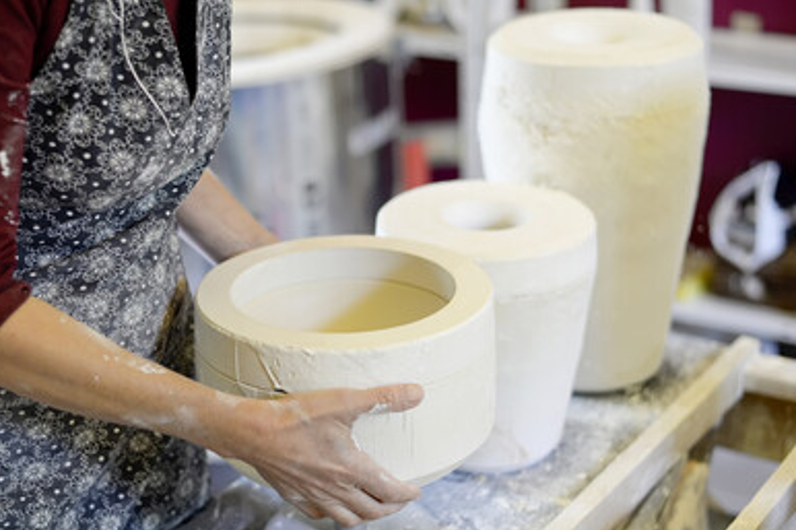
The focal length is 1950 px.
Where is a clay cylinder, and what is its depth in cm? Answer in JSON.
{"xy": [607, 157], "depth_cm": 206.9}
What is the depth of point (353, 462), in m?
1.687
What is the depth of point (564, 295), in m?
1.951
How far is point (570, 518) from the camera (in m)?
1.906
